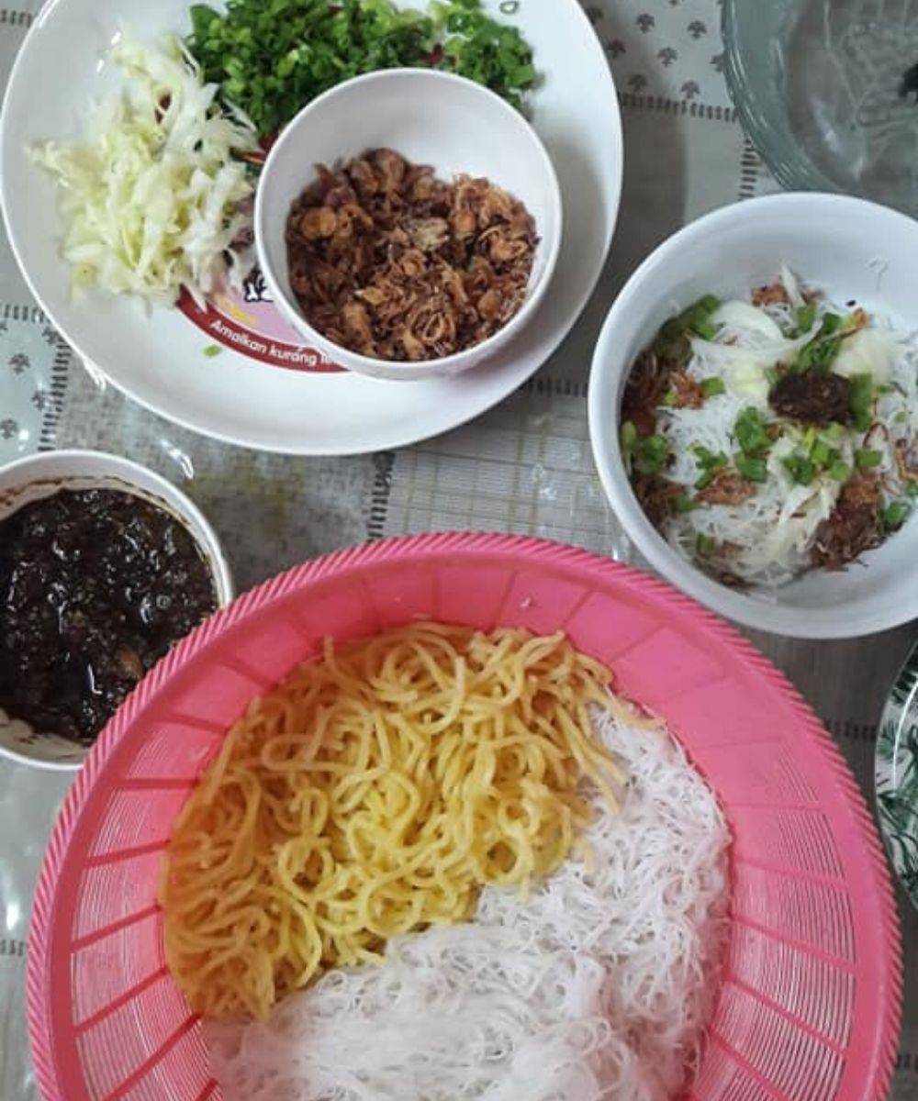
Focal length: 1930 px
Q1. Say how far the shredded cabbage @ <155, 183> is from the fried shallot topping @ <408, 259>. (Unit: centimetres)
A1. 9.9 cm

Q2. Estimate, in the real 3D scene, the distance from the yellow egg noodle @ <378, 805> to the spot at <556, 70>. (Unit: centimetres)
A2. 28.5 cm

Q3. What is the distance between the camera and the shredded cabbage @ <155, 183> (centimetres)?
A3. 72.2 cm

